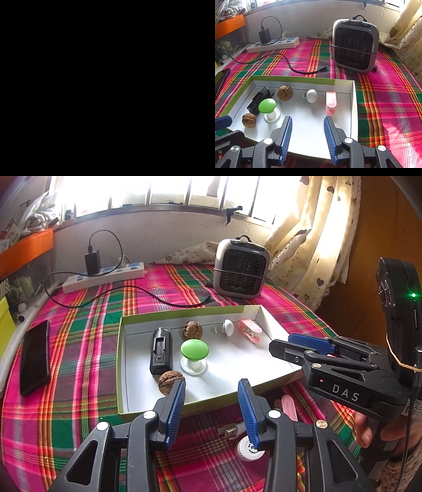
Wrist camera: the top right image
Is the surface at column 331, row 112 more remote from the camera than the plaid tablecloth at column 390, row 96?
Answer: no
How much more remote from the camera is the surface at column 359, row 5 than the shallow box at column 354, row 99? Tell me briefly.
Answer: 24.2 centimetres.
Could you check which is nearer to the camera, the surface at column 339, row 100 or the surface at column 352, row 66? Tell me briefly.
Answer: Should be the surface at column 339, row 100.
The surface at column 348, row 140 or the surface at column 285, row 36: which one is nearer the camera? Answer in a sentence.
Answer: The surface at column 348, row 140 is the nearer one.
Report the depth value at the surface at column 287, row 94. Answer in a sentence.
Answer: It's roughly 21.4 centimetres from the lens.
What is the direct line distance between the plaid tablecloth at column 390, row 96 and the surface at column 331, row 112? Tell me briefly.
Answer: Roughly 15.4 centimetres.
